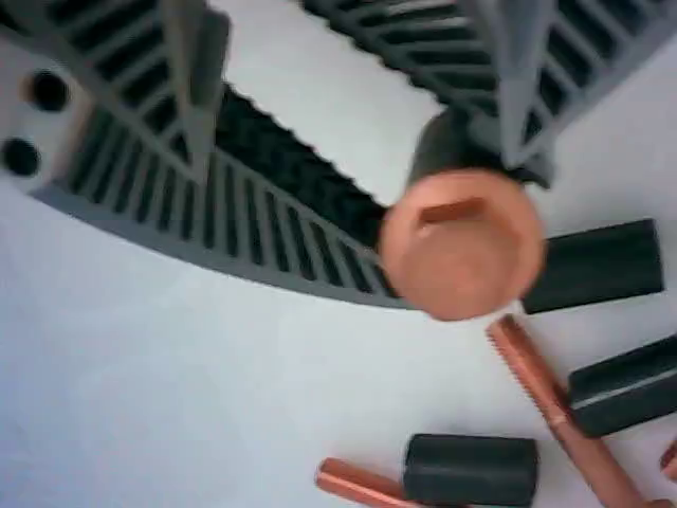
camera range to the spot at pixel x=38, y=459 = 20.7 centimetres.
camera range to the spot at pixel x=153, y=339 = 22.8 centimetres.
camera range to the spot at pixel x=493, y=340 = 25.8 centimetres.
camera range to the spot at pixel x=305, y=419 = 23.3 centimetres.
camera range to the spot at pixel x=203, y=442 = 22.2 centimetres.
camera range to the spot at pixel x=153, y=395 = 22.2 centimetres.
